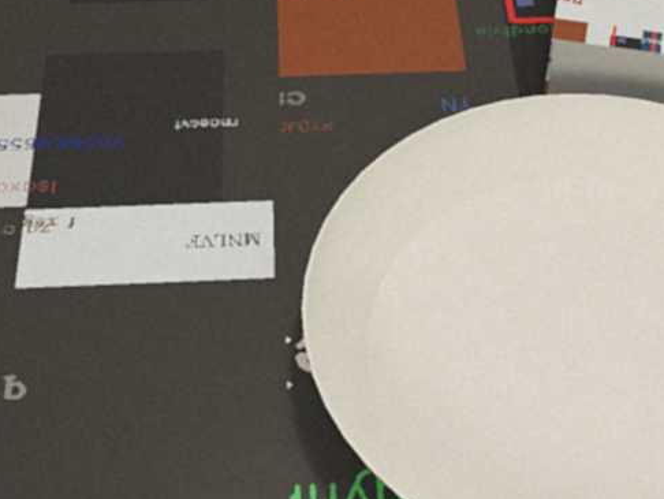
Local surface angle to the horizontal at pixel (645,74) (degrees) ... 90
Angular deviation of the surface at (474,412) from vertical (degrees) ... 90
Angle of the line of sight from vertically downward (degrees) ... 40
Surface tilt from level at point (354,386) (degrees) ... 43
